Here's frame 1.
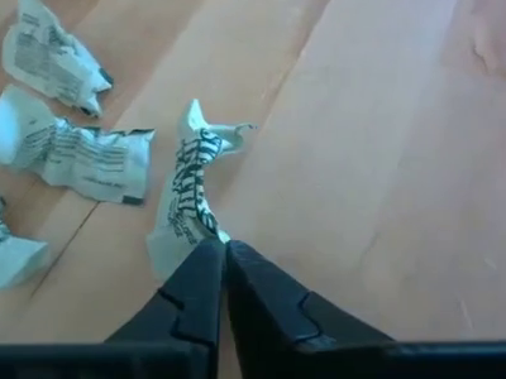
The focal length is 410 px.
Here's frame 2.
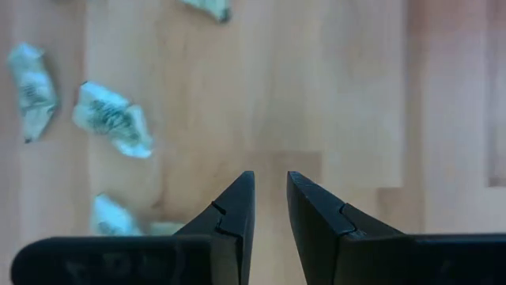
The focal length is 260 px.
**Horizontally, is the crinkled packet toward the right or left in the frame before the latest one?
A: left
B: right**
A

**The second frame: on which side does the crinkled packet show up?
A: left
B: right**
A

